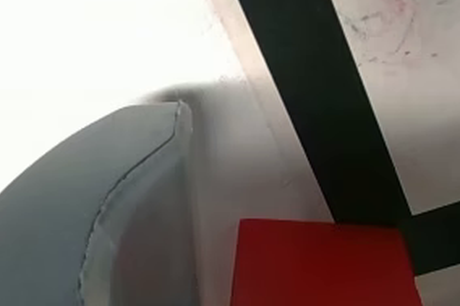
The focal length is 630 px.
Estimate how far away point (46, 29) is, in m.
0.146
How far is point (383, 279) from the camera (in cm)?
13.8
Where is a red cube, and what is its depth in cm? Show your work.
Location: (327, 293)
Edge pixels: (231, 285), (420, 301)
Size in pixels = sqrt((420 - 231)^2 + (301 - 285)^2) = 190 px
Actual size: about 4.0 cm
Depth = focal length * actual size / size in pixels = 630 * 4.0 / 190 = 13.3 cm
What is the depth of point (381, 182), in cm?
15.3
